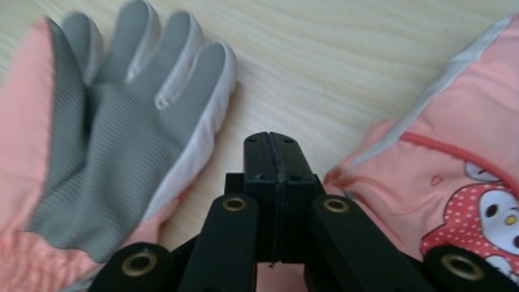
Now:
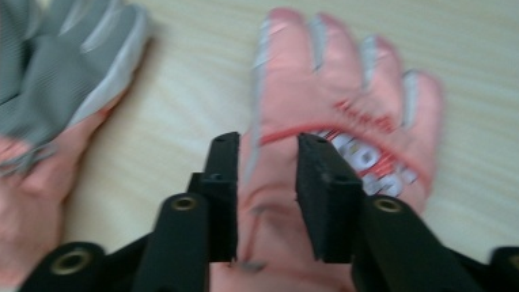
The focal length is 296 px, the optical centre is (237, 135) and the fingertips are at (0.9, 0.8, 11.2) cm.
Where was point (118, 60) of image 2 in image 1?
[202, 122]
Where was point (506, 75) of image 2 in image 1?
out of view
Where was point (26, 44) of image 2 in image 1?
[87, 94]
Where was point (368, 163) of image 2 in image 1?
out of view
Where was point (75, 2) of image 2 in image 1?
[144, 36]
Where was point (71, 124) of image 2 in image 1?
[144, 220]
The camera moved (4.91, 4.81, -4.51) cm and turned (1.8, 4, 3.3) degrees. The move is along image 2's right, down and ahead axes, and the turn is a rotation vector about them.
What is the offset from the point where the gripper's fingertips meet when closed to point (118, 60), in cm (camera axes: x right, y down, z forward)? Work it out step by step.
In image 1: (202, 122)
Lens distortion: small
With the camera's turn undone = (202, 122) rotated by (-1.8, -4, -3.3) degrees = (180, 134)
Disparity in y = 134 − 60 = 74 px
Pixels from centre = 134 − 135 = -1 px
Depth = (focal length × move down − pixels from centre × move ahead) ÷ disparity = (296 × 4.81 − (-1) × (-4.51)) ÷ 74 = (1423.76 − 4.51) ÷ 74 = 1419.25 ÷ 74 = 19.2 cm
Right of the camera = (x − centre x) × depth ÷ focal length = (118 − 237) × 19.2 ÷ 296 = -7.7 cm
Down from the camera = (y − centre y) × depth ÷ focal length = (60 − 135) × 19.2 ÷ 296 = -4.9 cm
From the fingertips = (right, down, depth) − fingertips = (-7.7, -4.9, 19.2) − (0.9, 0.8, 11.2) = (-8.6, -5.7, 8.0) cm
Between the fingers? no
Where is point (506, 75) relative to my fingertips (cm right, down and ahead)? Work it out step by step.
In image 1: out of view, so can't triangulate
Estimated depth ≈ 18.1 cm
Right of the camera ≈ 16.6 cm
Down from the camera ≈ -3.7 cm
From the fingertips = (right, down, depth) − fingertips = (16.6, -3.7, 18.1) − (0.9, 0.8, 11.2) = (15.7, -4.5, 6.9) cm
Between the fingers? no
